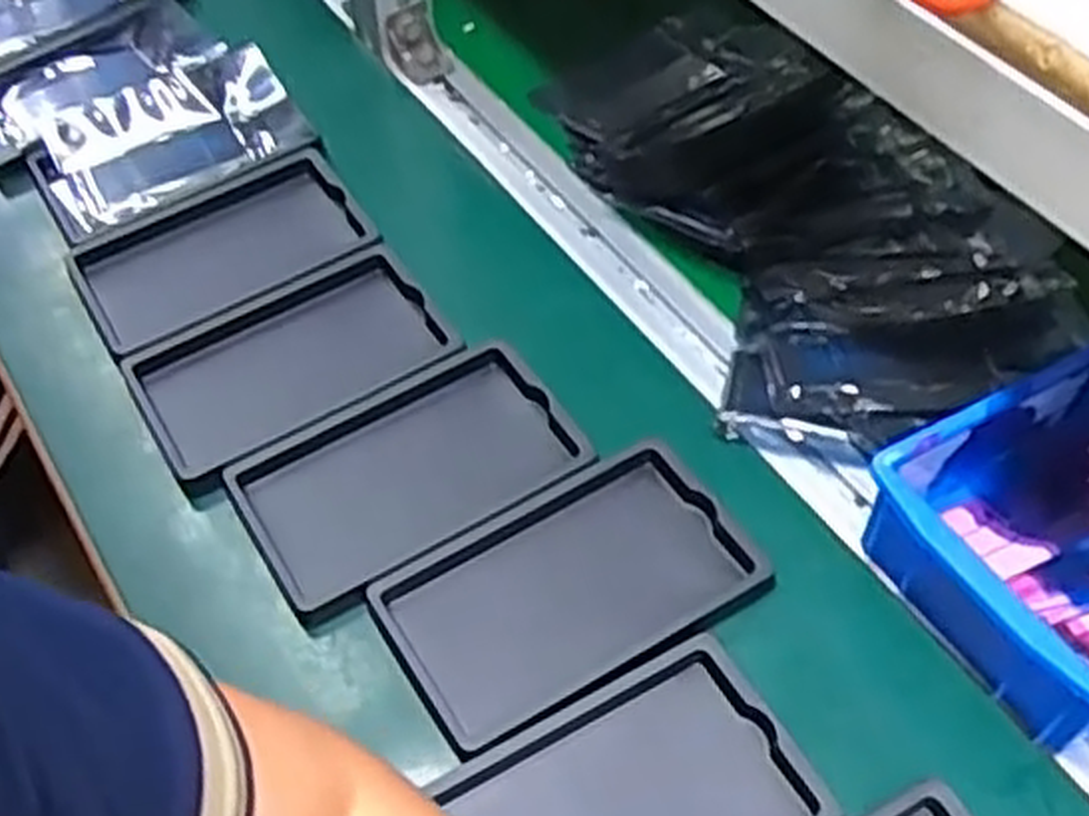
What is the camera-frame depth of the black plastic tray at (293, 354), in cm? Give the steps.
Edge pixels: (153, 434), (422, 293)
True size across the view ~ 15.9 cm
Apparent size = sqrt((422 - 153)**2 + (434 - 293)**2) = 304 px
Focal length ~ 1170 px
Distance from the camera = focal length * true size / apparent size = 1170 * 15.9 / 304 = 61.2 cm
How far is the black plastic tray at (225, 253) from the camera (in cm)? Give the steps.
Edge pixels: (90, 315), (348, 192)
True size across the view ~ 16.1 cm
Apparent size = sqrt((348 - 90)**2 + (315 - 192)**2) = 286 px
Distance from the camera = focal length * true size / apparent size = 1170 * 16.1 / 286 = 65.9 cm
